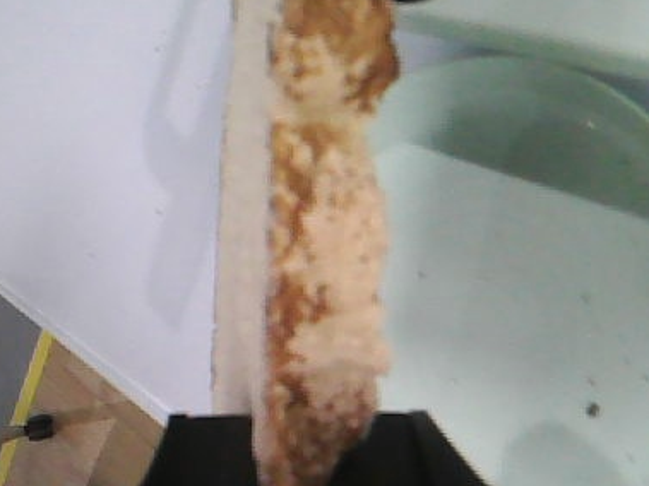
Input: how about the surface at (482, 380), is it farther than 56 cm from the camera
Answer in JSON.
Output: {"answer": false}
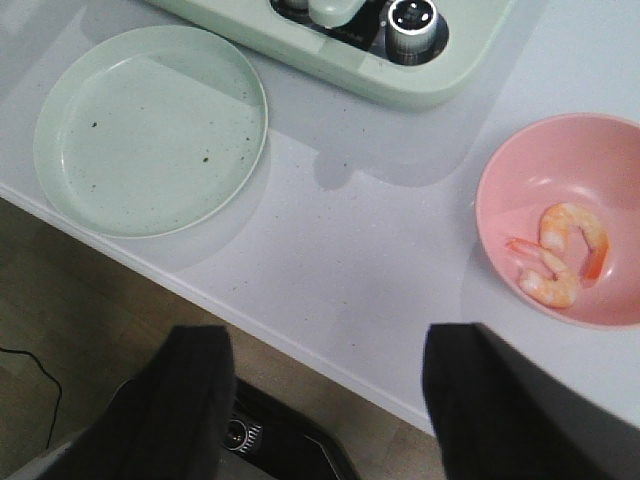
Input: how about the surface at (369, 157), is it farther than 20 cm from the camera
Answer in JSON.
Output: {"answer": true}
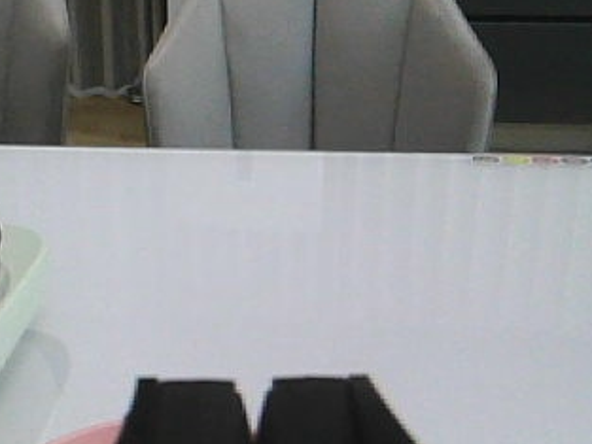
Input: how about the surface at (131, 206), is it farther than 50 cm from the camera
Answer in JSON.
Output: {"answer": true}
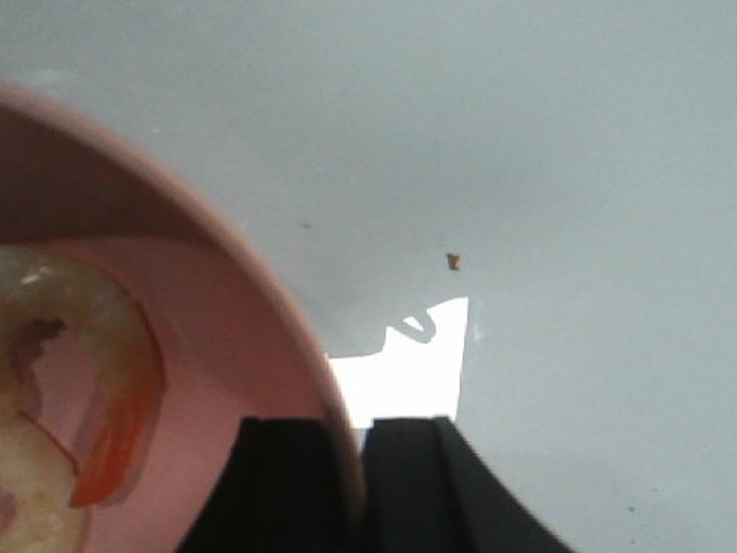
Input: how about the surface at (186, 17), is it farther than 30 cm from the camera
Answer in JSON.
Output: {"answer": false}
